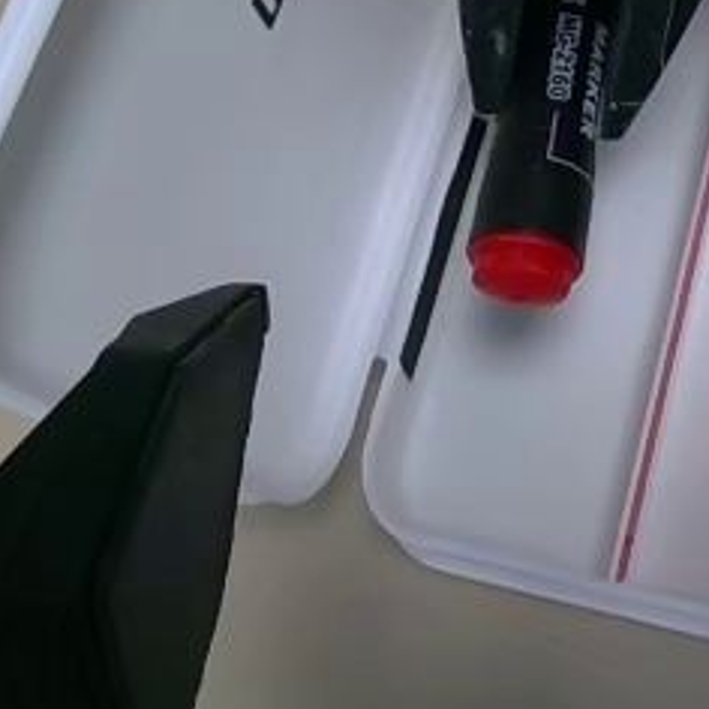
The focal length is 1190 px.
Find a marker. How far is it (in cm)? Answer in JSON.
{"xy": [539, 175], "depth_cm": 18.5}
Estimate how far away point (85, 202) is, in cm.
16.0
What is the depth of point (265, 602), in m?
0.211
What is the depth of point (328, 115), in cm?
20.7
